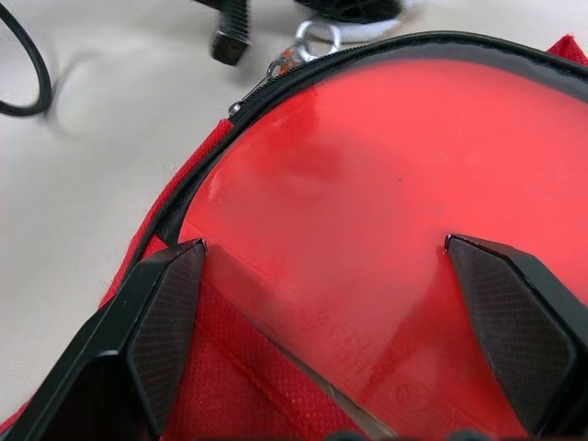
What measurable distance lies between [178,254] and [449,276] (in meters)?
0.072

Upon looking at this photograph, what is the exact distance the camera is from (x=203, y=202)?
0.111 metres

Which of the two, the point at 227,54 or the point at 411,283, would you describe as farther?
the point at 227,54

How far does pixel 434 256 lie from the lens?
4.04 inches

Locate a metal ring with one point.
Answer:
(317,37)

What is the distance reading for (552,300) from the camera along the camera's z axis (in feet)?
0.211

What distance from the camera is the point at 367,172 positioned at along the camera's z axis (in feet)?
0.374

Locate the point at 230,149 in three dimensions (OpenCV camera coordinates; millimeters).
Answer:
(-19, -23, 119)

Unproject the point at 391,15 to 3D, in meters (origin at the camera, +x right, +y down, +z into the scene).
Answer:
(0.056, -0.113, 0.197)

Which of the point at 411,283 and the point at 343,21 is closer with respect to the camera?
the point at 411,283

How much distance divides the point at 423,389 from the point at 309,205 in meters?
0.057

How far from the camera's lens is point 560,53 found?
149 millimetres

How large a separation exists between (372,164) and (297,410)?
7.4cm

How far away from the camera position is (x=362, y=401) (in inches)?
3.36

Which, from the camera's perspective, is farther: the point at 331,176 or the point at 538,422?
the point at 331,176

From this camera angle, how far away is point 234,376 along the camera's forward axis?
0.085 metres

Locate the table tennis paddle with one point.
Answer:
[386, 231]

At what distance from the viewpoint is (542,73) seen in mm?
131

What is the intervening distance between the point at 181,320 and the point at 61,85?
0.572ft
